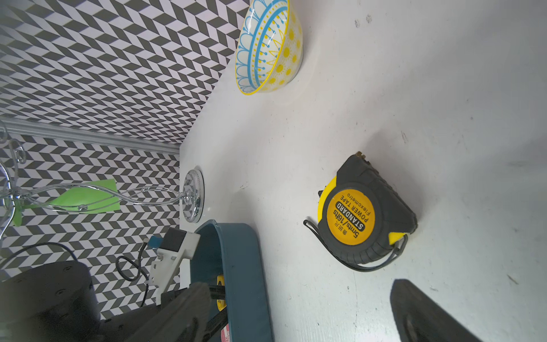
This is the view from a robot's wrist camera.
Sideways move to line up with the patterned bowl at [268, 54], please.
My estimate is 0.027 meters to the left.
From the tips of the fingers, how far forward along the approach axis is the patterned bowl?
Approximately 0.265 meters.
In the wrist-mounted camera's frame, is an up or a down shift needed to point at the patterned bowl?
Direction: up.
